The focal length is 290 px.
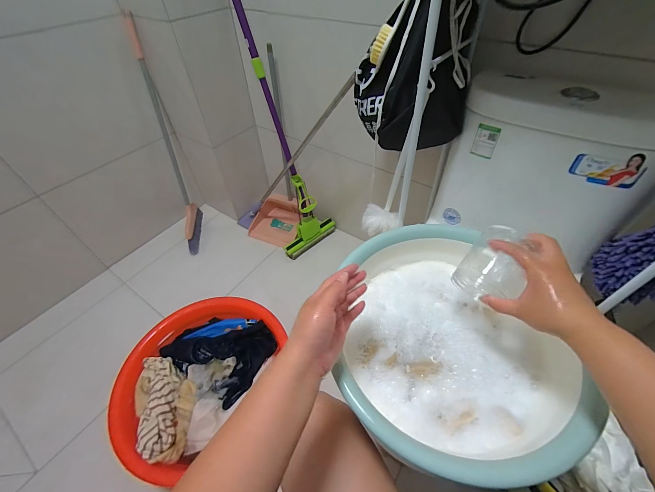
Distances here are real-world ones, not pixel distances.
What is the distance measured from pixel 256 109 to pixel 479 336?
1.279 metres

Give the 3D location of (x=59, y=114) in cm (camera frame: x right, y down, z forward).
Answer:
(-115.1, -56.6, 124.7)

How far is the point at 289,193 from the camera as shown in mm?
1431

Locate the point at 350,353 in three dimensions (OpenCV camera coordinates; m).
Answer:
(0.038, 0.172, 0.466)

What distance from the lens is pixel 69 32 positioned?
3.945 ft

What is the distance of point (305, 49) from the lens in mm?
1103

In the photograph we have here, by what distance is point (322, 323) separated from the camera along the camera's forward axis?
0.324 meters

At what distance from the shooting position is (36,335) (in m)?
1.177

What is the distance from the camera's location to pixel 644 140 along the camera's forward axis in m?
0.484

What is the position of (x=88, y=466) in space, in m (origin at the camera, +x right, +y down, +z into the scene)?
(-0.793, 0.732, 0.964)

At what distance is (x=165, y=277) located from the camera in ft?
4.422

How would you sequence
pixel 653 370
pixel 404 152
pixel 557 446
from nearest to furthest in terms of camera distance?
pixel 653 370 < pixel 557 446 < pixel 404 152

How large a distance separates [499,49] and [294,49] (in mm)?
758

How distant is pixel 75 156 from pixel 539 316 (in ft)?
5.764

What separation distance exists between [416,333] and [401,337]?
0.030m

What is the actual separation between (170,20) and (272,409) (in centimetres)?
120.4

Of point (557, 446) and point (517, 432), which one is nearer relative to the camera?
point (557, 446)

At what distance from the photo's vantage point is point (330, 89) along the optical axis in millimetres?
1155

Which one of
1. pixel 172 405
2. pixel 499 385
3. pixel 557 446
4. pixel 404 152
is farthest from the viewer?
pixel 172 405

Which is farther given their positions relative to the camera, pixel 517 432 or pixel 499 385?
pixel 499 385

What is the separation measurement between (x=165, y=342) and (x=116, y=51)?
3.618 feet

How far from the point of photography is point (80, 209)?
1226mm

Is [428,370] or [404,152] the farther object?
[404,152]
